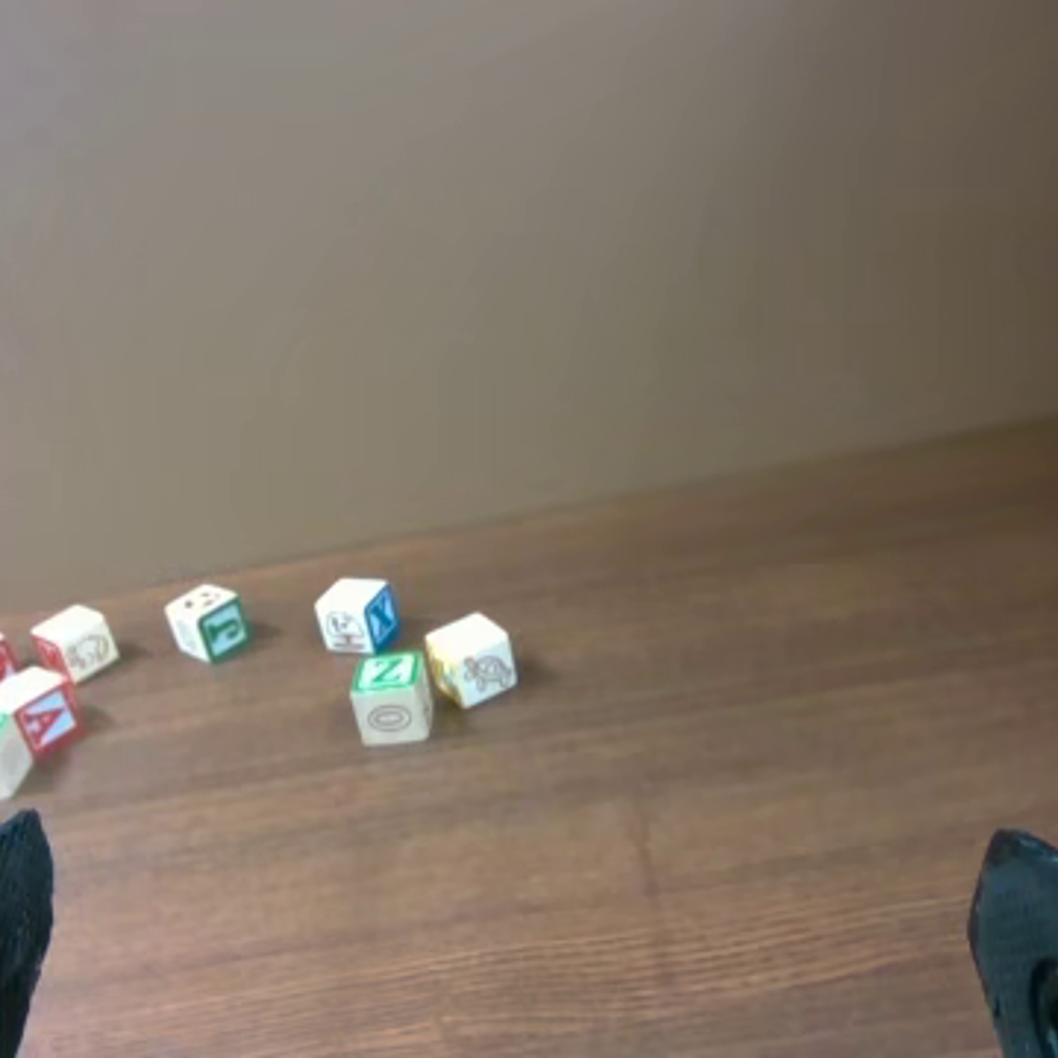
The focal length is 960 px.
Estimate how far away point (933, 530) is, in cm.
53.7
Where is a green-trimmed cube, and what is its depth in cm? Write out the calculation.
Position in the image: (389, 677)
Edge pixels: (387, 657), (395, 741)
Span in the image = sqrt((395 - 387)^2 + (741 - 657)^2) = 84 px
Actual span ≈ 3.9 cm
Distance = focal length * actual span / span in the image = 960 * 3.9 / 84 = 44.6 cm
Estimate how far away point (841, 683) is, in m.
0.425
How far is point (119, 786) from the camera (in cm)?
44.0
